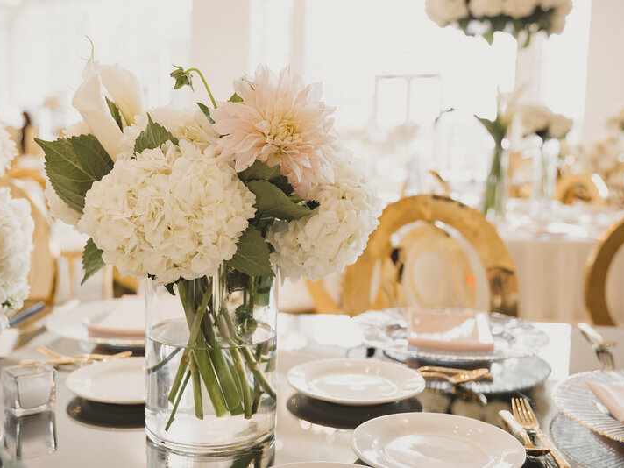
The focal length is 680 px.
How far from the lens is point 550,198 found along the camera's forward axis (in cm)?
323

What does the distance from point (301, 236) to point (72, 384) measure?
17.4 inches

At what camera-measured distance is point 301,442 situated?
2.65 feet

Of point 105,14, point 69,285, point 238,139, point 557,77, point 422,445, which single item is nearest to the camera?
point 238,139

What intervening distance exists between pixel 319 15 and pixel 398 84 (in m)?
1.33

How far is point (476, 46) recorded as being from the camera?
8335mm

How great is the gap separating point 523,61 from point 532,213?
5.50m

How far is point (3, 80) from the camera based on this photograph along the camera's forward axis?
34.3 ft

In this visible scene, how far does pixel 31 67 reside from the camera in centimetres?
1037

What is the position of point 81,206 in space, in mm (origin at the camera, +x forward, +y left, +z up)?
(720, 240, 29)

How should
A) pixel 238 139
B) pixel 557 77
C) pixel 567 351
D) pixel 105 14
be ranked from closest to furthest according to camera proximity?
pixel 238 139, pixel 567 351, pixel 557 77, pixel 105 14

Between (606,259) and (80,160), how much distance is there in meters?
1.49

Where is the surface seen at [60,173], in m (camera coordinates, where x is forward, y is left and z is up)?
(0.70, 0.26, 0.06)

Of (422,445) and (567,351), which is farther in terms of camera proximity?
(567,351)

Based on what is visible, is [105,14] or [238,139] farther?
[105,14]

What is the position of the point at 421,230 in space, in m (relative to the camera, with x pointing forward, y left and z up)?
(1.75, -0.28, 0.01)

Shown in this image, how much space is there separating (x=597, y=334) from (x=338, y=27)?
26.4 ft

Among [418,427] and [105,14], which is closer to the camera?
[418,427]

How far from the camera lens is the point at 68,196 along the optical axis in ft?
2.35

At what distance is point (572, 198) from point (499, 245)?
11.4ft

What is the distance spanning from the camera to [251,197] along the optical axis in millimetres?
663

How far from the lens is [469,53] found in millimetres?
8392

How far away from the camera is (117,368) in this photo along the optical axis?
1006mm
